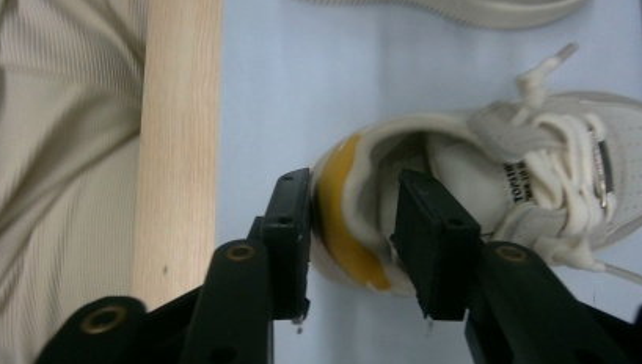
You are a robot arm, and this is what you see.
Q: Need the farther of the spot at pixel (x=250, y=50) and the spot at pixel (x=96, y=273) from the camera.
A: the spot at pixel (x=96, y=273)
Q: i need the depth for the spot at pixel (x=548, y=91)
(Unit: metres) Roughly is fine.
A: 0.17 m
Q: Please give distance of the spot at pixel (x=96, y=273) from the spot at pixel (x=207, y=156). (Unit: metres) Roughly is fine.
A: 0.12 m
Q: Estimate the distance from the camera to the spot at pixel (x=207, y=156). (Unit: metres) Roughly is fine.
A: 0.18 m
Q: Estimate how far from the lens the spot at pixel (x=154, y=140) is. (Unit: metres) Roughly is fine.
A: 0.18 m
Q: In the actual world, the spot at pixel (x=250, y=50) is how far from the spot at pixel (x=548, y=91) (metres)? Roughly is fine.
A: 0.15 m
Q: Tell me the distance from the camera to the spot at pixel (x=468, y=280). (Unit: metres) Roughly is fine.
A: 0.07 m
